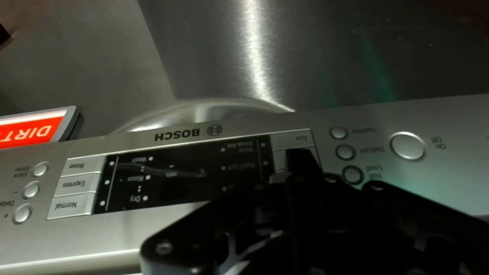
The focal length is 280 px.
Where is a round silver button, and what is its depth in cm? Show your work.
Pixel: (407, 146)
Edges: (389, 144), (425, 148)
Span in the image = sqrt((425 - 389)^2 + (148 - 144)^2) = 36 px
True span: about 2.3 cm
Depth = focal length * true span / span in the image = 280 * 2.3 / 36 = 17.9 cm
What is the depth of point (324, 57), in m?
0.289
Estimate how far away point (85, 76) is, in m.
0.318
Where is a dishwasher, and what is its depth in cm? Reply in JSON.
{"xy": [214, 46], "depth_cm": 33.4}
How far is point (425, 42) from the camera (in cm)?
28.8
